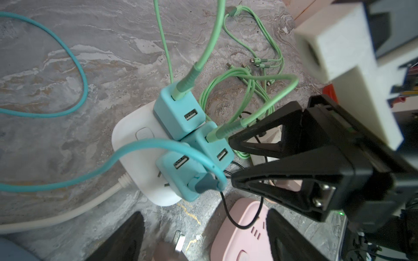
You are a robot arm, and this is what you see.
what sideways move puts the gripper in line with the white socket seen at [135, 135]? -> 67 mm left
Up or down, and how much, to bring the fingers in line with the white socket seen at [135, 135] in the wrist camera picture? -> 21 mm up
